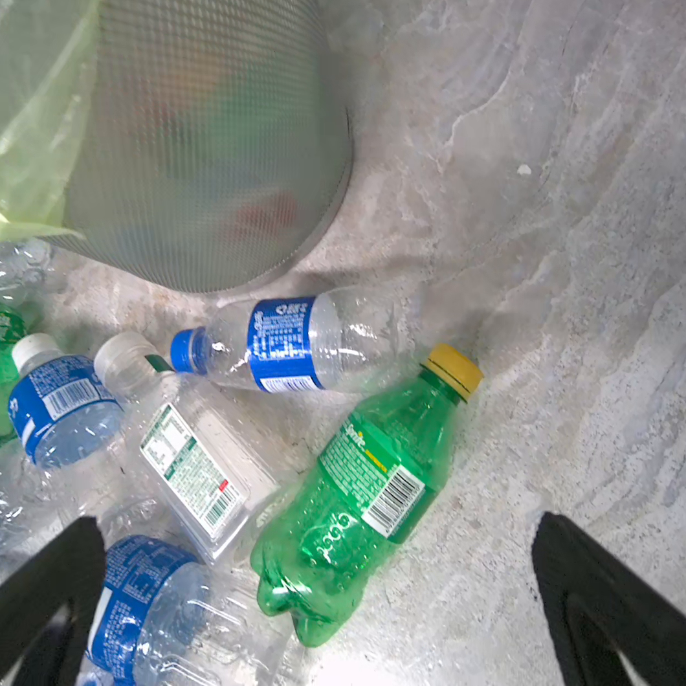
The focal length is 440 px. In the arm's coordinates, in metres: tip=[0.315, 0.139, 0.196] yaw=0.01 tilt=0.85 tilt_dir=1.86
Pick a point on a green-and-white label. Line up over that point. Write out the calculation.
Green-and-white label: pixel (383, 490)
Going straight down, the gripper lands at: (392, 492)
Offset right in the picture ≈ -0.004 m
Offset up in the picture ≈ 0.001 m
Picture right, in the arm's axes = (cos(yaw), sin(yaw)) = (cos(0.01), sin(0.01)) = (1.000, 0.010)
Picture up, in the arm's axes = (-sin(yaw), cos(yaw)) = (-0.010, 1.000)
Move = offset right × picture right + offset up × picture up = -0.004 × (1.000, 0.010) + 0.001 × (-0.010, 1.000) = (-0.004, 0.001) m
New position = tip + move = (0.315, 0.139) + (-0.004, 0.001) = (0.311, 0.140) m
Length of the move = √((-0.004)² + 0.001²) = 0.004 m
Lined up before the move (within 0.02 m)? 0.004 < 0.02, so yes
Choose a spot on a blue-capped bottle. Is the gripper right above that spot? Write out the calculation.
Blue-capped bottle: pixel (335, 339)
Going straight down, the gripper lands at: (392, 492)
Offset right in the picture ≈ -0.027 m
Offset up in the picture ≈ 0.075 m
Picture right, in the arm's axes = (cos(yaw), sin(yaw)) = (cos(0.01), sin(0.01)) = (1.000, 0.010)
Picture up, in the arm's axes = (-sin(yaw), cos(yaw)) = (-0.010, 1.000)
Move = offset right × picture right + offset up × picture up = -0.027 × (1.000, 0.010) + 0.075 × (-0.010, 1.000) = (-0.028, 0.075) m
New position = tip + move = (0.315, 0.139) + (-0.028, 0.075) = (0.287, 0.214) m
Length of the move = √((-0.028)² + 0.075²) = 0.080 m
Lined up (within 0.02 m)? 0.080 ≥ 0.02, so no
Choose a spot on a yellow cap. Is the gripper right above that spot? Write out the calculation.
Yellow cap: pixel (448, 364)
Going straight down, the gripper lands at: (392, 492)
Offset right in the picture ≈ 0.033 m
Offset up in the picture ≈ 0.060 m
Picture right, in the arm's axes = (cos(yaw), sin(yaw)) = (cos(0.01), sin(0.01)) = (1.000, 0.010)
Picture up, in the arm's axes = (-sin(yaw), cos(yaw)) = (-0.010, 1.000)
Move = offset right × picture right + offset up × picture up = 0.033 × (1.000, 0.010) + 0.060 × (-0.010, 1.000) = (0.032, 0.060) m
New position = tip + move = (0.315, 0.139) + (0.032, 0.060) = (0.347, 0.199) m
Length of the move = √(0.032² + 0.060²) = 0.068 m
Lined up (within 0.02 m)? 0.068 ≥ 0.02, so no
